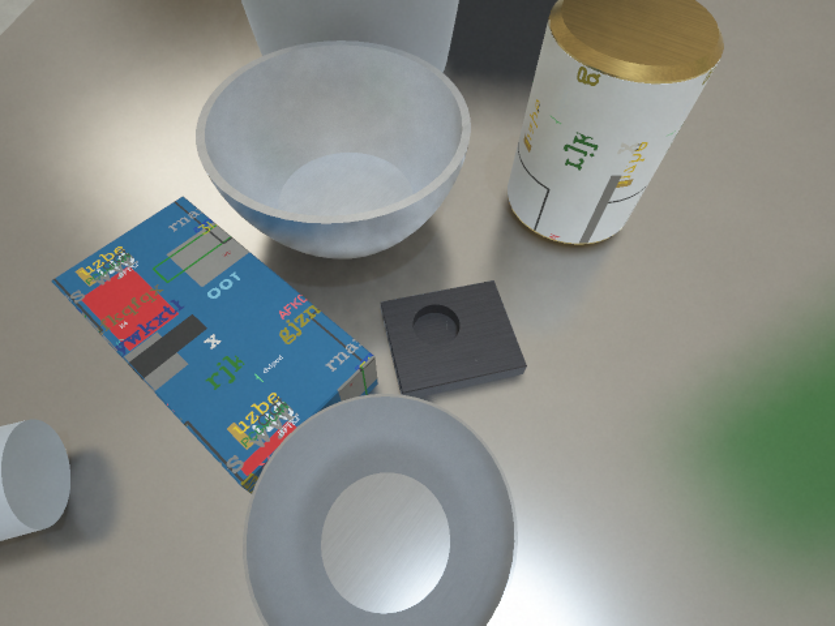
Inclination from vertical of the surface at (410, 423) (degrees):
16 deg
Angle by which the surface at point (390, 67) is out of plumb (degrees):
8 deg
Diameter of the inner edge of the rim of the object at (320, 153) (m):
0.12 m
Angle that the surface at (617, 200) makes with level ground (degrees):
90 deg
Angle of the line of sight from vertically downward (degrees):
31 deg
